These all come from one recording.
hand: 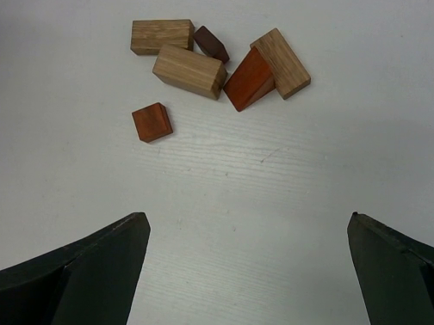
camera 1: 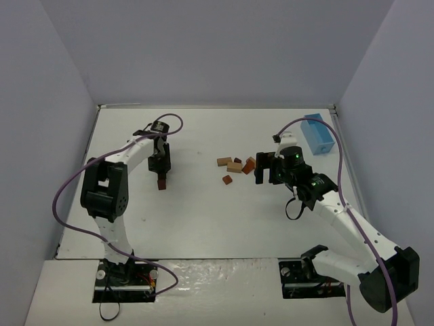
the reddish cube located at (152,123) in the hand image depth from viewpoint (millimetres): 319
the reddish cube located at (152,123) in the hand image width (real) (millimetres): 33
